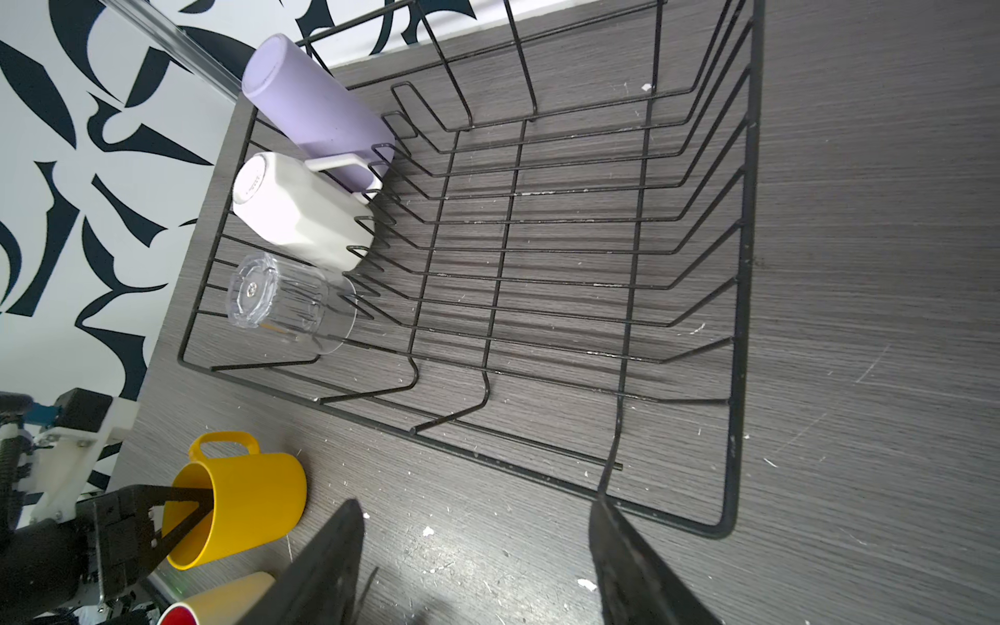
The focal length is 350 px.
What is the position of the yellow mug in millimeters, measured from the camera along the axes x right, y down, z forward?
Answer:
(-210, 146, 325)
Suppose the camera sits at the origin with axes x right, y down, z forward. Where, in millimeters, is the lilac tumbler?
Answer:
(-162, -180, 296)
